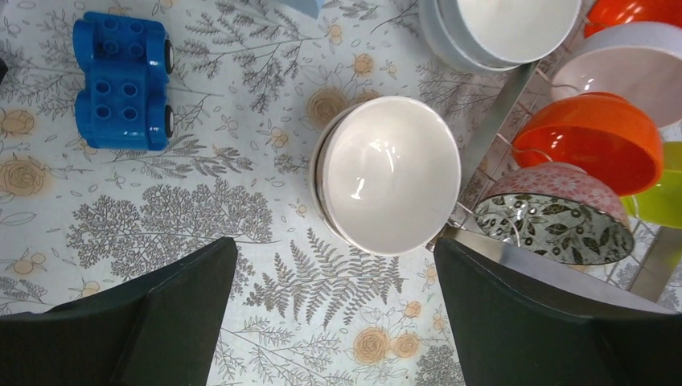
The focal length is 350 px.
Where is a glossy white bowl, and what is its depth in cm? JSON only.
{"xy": [392, 168], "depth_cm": 29.9}
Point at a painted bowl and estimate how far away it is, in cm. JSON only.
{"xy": [564, 211], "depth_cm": 32.1}
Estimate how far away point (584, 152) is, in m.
0.32
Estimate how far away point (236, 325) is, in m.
0.31
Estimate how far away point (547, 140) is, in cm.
32.6
